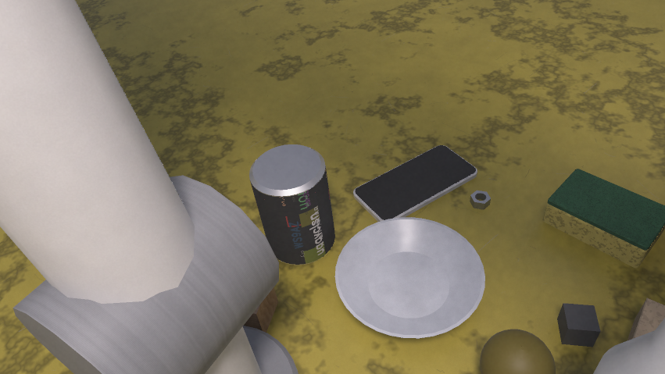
Q1. I'd like the distance from the camera to the nut at pixel (x=481, y=197). Answer in m.
A1. Around 0.576 metres.

Q2. If I'm looking through this camera, how far away is the block at pixel (x=578, y=325), in m?
A2. The depth is 0.429 metres.

Q3. Find the distance between the phone at pixel (x=414, y=183) and the camera. Answer in m.
A3. I'd say 0.596 metres.

Q4. Would you say the sponge at pixel (x=607, y=216) sits under 0.7 metres away from the camera?
A4. Yes

